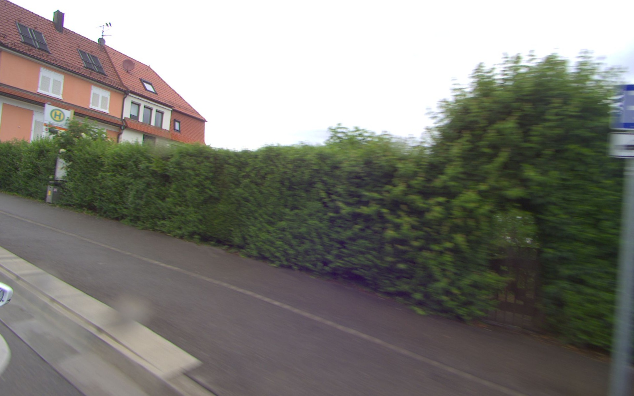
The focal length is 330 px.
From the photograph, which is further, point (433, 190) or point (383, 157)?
point (383, 157)

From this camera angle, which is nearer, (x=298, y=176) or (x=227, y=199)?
(x=298, y=176)

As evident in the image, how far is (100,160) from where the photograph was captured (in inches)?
390

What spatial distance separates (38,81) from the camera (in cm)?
2295

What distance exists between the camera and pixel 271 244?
6.80 m

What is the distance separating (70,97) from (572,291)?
31019 millimetres

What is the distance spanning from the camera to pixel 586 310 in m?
4.36

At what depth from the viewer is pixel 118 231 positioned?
319 inches

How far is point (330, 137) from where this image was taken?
762 cm

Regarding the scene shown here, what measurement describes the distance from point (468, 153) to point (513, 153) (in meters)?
0.61

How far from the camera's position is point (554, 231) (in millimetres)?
4667

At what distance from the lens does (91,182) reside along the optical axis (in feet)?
33.7

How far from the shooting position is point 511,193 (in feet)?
14.9

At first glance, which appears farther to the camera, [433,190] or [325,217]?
[325,217]

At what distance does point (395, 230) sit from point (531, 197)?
78.6 inches

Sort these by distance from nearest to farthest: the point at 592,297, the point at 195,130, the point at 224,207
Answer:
the point at 592,297
the point at 224,207
the point at 195,130

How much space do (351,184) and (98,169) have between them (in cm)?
857

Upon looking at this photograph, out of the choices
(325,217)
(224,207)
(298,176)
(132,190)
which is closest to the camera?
(325,217)

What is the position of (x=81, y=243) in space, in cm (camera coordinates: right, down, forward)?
(-459, 68, 630)

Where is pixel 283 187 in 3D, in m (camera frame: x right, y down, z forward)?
(-0.73, -0.37, 6.71)

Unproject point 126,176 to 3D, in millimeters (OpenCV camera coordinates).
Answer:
(-5463, -836, 9262)

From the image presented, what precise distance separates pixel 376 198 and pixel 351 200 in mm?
480

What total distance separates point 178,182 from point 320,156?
13.3 ft
